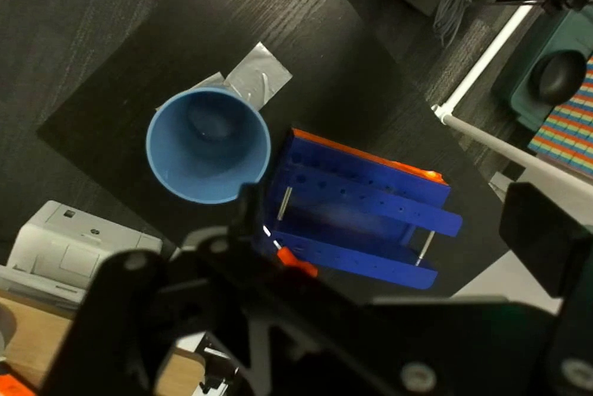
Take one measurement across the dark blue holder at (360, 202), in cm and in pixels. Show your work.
True span ≈ 12.5 cm
Edge pixels: (344, 270), (380, 159)
Apparent span = √((380 - 344)² + (270 - 159)²) = 117 px
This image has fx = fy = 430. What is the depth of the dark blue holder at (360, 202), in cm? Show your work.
Depth = focal length · true span / apparent span = 430 · 12.5 / 117 = 45.9 cm
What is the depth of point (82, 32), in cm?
133.9
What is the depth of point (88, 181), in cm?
150.3
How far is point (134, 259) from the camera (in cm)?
10.6
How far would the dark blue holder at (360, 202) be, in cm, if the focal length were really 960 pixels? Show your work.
Depth = focal length · true span / apparent span = 960 · 12.5 / 117 = 102.6 cm
